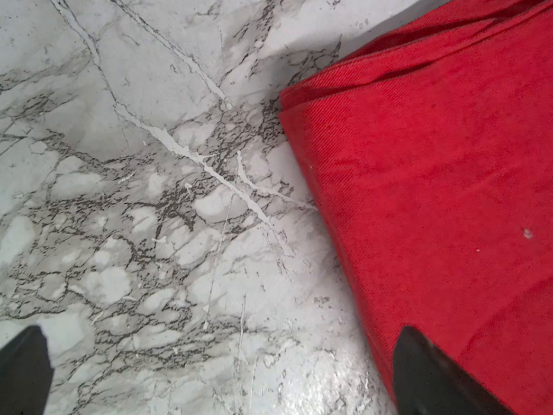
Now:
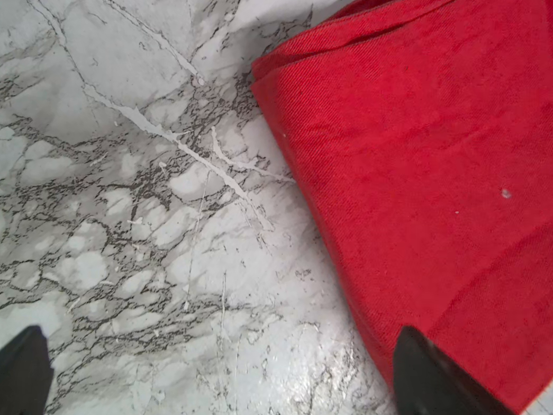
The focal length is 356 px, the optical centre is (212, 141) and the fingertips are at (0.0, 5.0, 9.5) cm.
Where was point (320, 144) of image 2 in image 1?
[347, 178]
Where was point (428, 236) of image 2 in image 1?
[448, 272]
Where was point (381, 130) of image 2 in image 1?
[406, 166]
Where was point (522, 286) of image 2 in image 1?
[541, 328]
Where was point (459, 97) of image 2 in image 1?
[484, 136]
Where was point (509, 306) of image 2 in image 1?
[528, 348]
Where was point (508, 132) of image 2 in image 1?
[532, 172]
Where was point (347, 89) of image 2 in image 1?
[374, 125]
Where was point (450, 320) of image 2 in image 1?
[467, 359]
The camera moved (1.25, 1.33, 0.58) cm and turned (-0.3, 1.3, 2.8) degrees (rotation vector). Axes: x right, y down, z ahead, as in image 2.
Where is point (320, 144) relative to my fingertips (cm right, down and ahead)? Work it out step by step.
Match in image 1: (347, 178)
Lens distortion: small, but non-square pixels can throw off triangulation
Depth ≈ 19.9 cm
Right of the camera = (x - centre x) × depth / focal length = (320 - 212) × 19.9 / 356 = 6.0 cm
Down from the camera = (y - centre y) × depth / focal length = (144 - 141) × 19.9 / 356 = 0.2 cm
From the fingertips = (right, down, depth) - fingertips = (6.0, 0.2, 19.9) - (0.0, 5.0, 9.5) = (6.0, -4.8, 10.4) cm
Would closing now pinch that exact spot? no
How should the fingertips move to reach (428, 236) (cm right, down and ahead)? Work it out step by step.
Match in image 1: (448, 272)
Lens distortion: small, but non-square pixels can throw off triangulation
Depth ≈ 21.9 cm
Right of the camera ≈ 13.3 cm
Down from the camera ≈ 5.4 cm
From the fingertips = (right, down, depth) - fingertips = (13.3, 5.4, 21.9) - (0.0, 5.0, 9.5) = (13.3, 0.4, 12.4) cm
Would closing now pinch that exact spot? no
